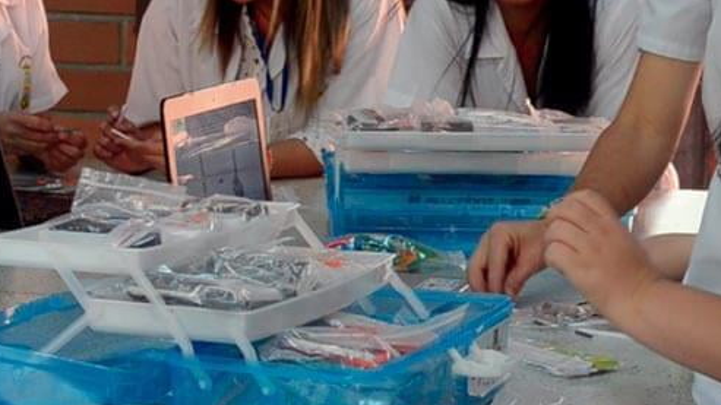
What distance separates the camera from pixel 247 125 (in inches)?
98.9

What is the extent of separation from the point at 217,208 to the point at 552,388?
40 centimetres

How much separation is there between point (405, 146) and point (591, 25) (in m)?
0.87

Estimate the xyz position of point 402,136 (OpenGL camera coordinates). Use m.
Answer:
(0.06, 0.09, -2.33)

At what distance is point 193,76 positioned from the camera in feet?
11.3

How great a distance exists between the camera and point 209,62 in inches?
134

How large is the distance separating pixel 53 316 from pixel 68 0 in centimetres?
242

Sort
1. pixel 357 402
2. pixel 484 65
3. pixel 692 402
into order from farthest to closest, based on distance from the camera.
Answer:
pixel 484 65, pixel 692 402, pixel 357 402

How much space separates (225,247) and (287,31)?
1.60m

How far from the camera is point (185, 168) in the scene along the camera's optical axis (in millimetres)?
2342

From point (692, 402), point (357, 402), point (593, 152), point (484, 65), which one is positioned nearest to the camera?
point (357, 402)

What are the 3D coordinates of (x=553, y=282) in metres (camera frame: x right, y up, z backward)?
(0.25, -0.10, -2.26)

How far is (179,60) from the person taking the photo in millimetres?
3472

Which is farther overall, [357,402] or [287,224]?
[287,224]

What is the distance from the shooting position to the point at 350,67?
335cm

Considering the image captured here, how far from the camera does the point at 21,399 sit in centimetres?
160

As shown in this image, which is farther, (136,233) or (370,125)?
(370,125)

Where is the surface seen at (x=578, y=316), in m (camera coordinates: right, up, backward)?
(0.25, -0.13, -2.07)

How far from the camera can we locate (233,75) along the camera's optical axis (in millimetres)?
3387

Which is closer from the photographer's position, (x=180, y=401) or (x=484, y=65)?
(x=180, y=401)

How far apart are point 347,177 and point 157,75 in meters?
1.21

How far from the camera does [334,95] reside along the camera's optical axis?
11.0 feet

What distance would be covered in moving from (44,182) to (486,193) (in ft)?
2.67
